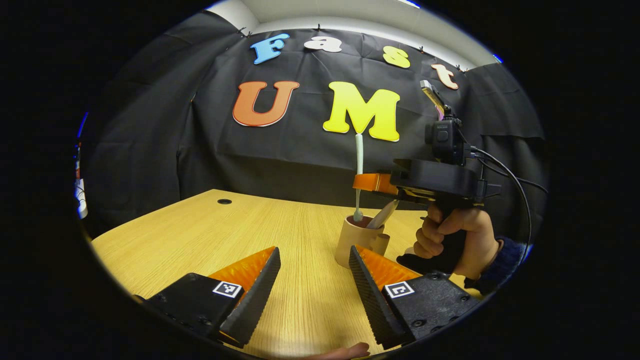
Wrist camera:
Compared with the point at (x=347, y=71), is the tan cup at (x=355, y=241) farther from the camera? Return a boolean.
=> False
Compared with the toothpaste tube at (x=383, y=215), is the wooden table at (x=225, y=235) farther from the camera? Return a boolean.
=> True
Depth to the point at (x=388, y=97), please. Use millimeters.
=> From where the picture was taken, the point at (x=388, y=97) is about 588 mm away.
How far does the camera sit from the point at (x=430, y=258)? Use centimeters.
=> In this image, the depth of the point at (x=430, y=258) is roughly 13.4 cm.
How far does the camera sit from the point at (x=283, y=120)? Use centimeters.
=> The range from the camera to the point at (x=283, y=120) is 60.6 cm.
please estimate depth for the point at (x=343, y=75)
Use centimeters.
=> Measured from the camera, the point at (x=343, y=75) is 59.0 cm away.
